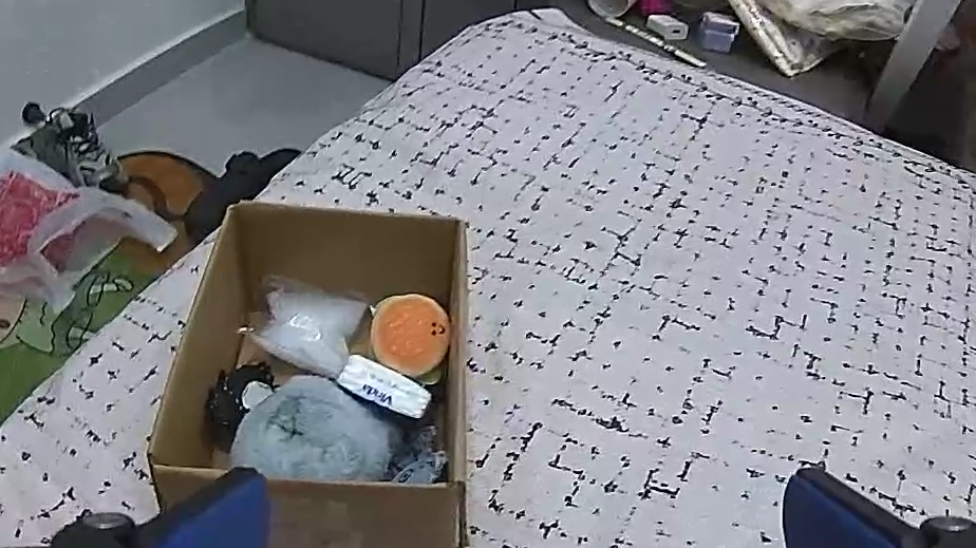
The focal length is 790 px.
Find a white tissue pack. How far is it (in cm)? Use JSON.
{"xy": [386, 386], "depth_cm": 42.5}
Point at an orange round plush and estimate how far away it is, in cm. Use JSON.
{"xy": [412, 332], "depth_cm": 47.1}
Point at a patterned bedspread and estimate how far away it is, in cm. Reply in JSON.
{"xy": [729, 270], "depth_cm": 62.2}
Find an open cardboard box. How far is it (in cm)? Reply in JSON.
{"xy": [190, 365], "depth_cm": 40.6}
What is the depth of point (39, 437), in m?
0.421
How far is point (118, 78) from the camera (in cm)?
145.5
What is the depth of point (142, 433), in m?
0.443
